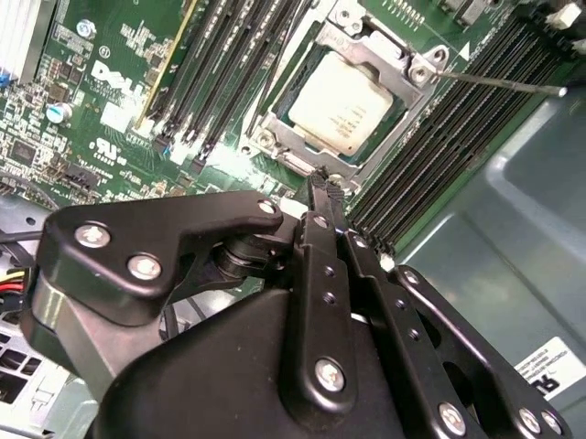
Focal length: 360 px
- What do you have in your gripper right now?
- Nothing that can be seen
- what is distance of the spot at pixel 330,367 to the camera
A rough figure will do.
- 7 cm.
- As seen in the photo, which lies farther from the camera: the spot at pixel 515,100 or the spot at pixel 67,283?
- The spot at pixel 515,100.
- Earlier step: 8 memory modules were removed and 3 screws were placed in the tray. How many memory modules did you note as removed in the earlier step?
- 8 memory modules were removed.
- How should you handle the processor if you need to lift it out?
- Hold it gently by its edges and lift it straight up, without touching the contacts underneath.
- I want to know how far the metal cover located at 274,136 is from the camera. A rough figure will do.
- 19 cm.
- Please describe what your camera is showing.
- A black gripper reaches over a green circuit board inside a metal case, with a processor in its socket and long black slots on both sides of it.
